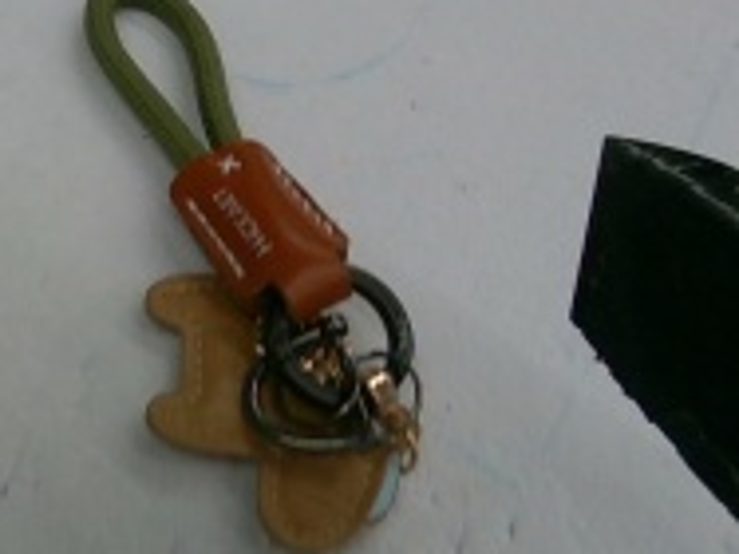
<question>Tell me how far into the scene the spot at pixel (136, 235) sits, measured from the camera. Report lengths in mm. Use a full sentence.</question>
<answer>From the lens, the spot at pixel (136, 235) is about 168 mm away.</answer>
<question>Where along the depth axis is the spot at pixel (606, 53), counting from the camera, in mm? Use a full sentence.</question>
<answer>From the lens, the spot at pixel (606, 53) is about 231 mm away.</answer>
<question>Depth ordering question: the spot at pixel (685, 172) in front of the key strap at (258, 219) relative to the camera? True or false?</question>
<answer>true</answer>
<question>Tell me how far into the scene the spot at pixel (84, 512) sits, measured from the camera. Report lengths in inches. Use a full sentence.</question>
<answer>The spot at pixel (84, 512) is at a depth of 5 in.</answer>
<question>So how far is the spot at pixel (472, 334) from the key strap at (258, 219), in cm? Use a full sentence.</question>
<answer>The distance of the spot at pixel (472, 334) from the key strap at (258, 219) is about 5 cm.</answer>
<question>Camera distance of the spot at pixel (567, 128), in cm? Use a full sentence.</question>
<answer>The range from the camera to the spot at pixel (567, 128) is 21 cm.</answer>
